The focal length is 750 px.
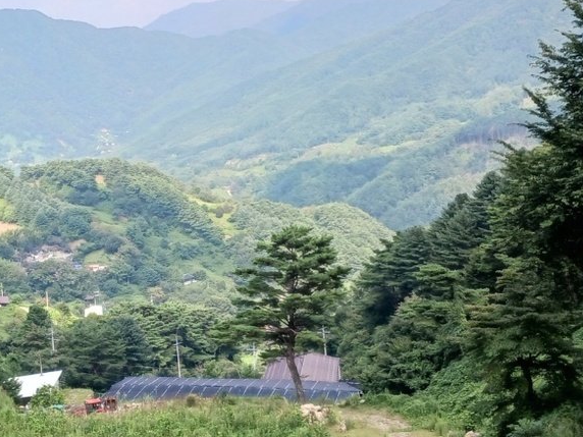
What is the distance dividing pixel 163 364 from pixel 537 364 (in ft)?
153

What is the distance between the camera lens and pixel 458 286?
22.5 metres

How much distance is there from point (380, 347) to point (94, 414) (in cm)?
1473

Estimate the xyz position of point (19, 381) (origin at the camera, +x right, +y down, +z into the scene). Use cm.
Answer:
(-1383, 838, 3630)

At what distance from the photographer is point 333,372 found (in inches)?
1749

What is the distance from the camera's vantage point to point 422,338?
2373 centimetres

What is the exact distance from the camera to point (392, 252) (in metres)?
34.2

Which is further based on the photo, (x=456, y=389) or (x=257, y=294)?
(x=257, y=294)

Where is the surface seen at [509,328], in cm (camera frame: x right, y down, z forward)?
(298, 159, 1137)

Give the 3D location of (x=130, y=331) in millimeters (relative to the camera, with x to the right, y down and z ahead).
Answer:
(-11915, 8448, 54280)

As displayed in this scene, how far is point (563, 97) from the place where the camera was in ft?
37.8

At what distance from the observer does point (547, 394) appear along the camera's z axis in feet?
38.0

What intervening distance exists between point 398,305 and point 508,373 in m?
22.1

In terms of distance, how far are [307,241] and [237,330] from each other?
3.49 m

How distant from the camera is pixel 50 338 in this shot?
52.0 metres

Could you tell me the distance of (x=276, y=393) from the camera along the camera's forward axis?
1145 inches

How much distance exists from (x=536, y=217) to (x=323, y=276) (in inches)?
489

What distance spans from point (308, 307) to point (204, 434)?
11999 mm

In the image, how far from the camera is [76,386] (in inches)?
1797
